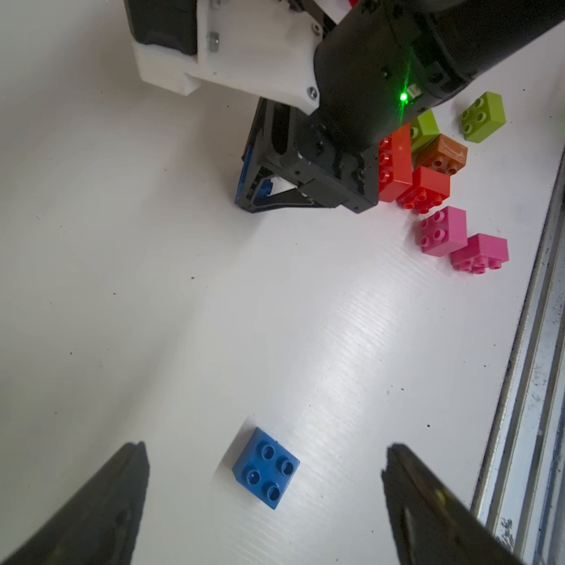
**Give me the width of the blue brick at (265, 467), please. Use cm. Digits only.**
3.6

**Find the distance between the blue brick at (265, 467) and the camera. Use cm. Digits only.**
20.7

**Between the blue brick at (265, 467) and the table at (11, 293), what's the distance in cm? Digits only.**
19.8

